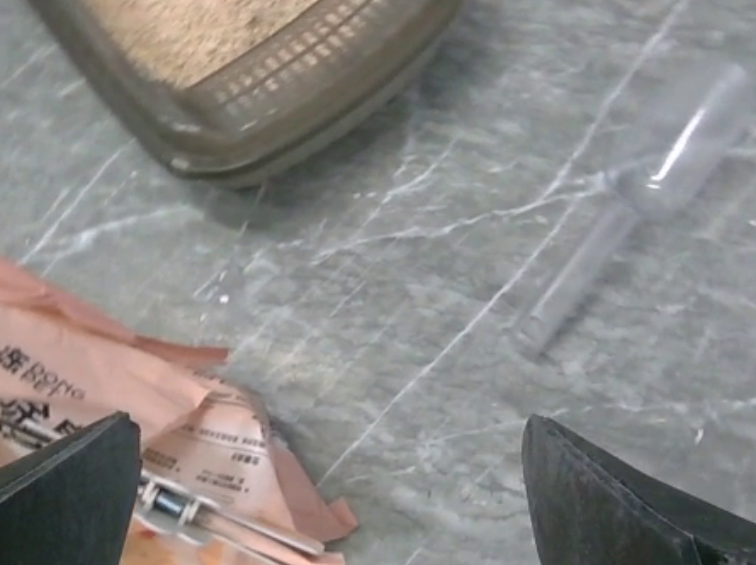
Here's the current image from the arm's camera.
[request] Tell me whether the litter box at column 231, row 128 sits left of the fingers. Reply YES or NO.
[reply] YES.
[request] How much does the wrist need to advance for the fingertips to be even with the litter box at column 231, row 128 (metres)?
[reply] 0.296
